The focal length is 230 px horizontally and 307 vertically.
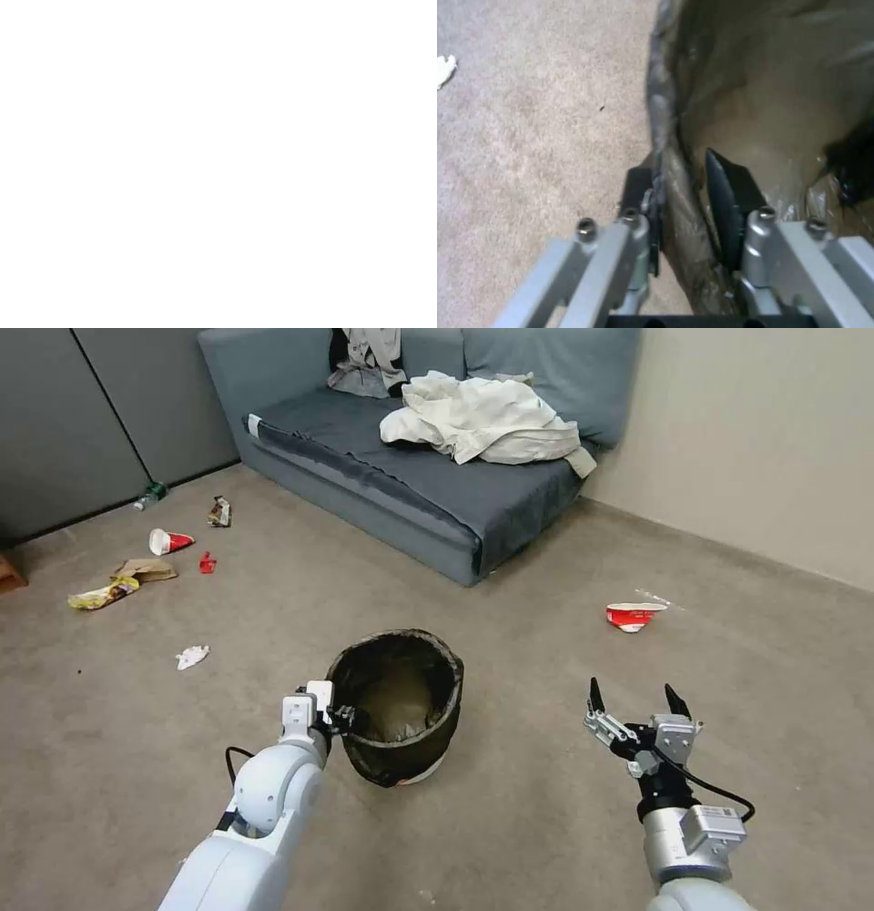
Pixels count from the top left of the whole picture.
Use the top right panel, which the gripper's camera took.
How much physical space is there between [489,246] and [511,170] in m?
0.096

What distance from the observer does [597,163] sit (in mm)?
381

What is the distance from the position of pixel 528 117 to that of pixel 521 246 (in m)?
0.183

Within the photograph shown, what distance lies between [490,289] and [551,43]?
0.369m

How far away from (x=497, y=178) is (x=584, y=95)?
7.17 inches

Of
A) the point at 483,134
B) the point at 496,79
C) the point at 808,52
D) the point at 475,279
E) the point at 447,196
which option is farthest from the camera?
the point at 496,79

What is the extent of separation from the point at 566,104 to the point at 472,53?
0.850 feet

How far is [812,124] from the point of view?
0.708ft

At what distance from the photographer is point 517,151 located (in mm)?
397

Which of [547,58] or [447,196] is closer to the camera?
[447,196]

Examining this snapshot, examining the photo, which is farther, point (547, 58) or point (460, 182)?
point (547, 58)

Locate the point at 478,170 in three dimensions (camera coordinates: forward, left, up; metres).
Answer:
(0.388, 0.304, -0.009)

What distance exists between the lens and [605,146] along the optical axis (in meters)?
0.391

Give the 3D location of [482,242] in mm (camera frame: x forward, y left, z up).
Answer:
(342, 262, -89)

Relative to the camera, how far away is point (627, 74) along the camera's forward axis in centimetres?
44.8

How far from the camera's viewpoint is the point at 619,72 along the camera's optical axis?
45.2 centimetres

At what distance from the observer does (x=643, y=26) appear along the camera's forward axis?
493 millimetres

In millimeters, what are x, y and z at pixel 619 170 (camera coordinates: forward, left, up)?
(374, 58, -8)

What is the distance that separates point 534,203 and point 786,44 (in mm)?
370

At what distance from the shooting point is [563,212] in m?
0.353

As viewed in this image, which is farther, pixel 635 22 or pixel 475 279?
pixel 635 22

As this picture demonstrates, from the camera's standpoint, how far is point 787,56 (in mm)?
203

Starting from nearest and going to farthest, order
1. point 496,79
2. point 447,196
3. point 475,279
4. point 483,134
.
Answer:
point 475,279, point 447,196, point 483,134, point 496,79
